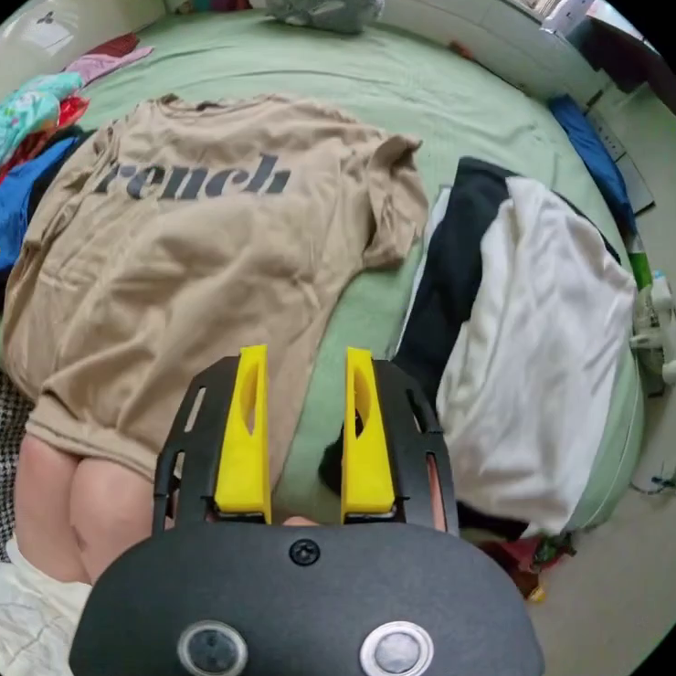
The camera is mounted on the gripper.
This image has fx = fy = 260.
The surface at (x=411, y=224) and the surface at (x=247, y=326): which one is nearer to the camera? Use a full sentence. Of the surface at (x=247, y=326) and the surface at (x=411, y=224), the one nearer the lens is the surface at (x=247, y=326).
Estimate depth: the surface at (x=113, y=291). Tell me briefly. The depth of the surface at (x=113, y=291) is 23.9cm.
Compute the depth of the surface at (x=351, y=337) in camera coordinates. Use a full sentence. The distance from the camera to the surface at (x=351, y=337) is 26.5cm.
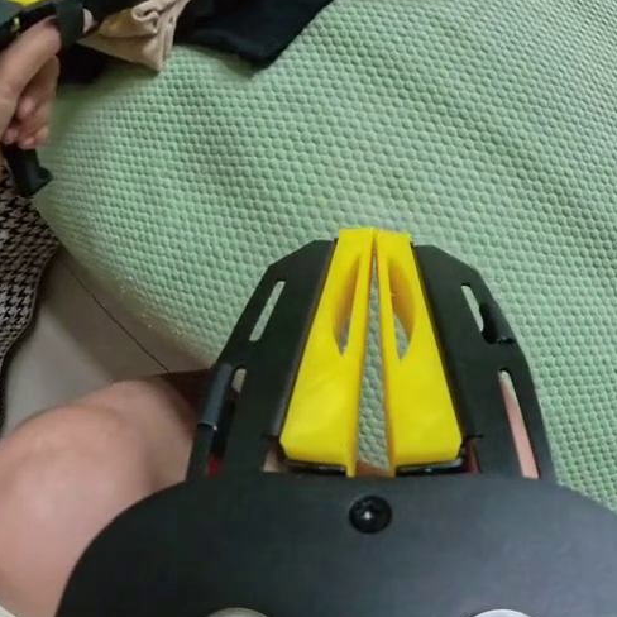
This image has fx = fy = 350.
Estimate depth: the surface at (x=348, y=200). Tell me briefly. The depth of the surface at (x=348, y=200) is 19.8cm.
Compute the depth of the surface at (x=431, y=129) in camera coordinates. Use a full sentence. The distance from the camera to the surface at (x=431, y=129) is 18.5cm.
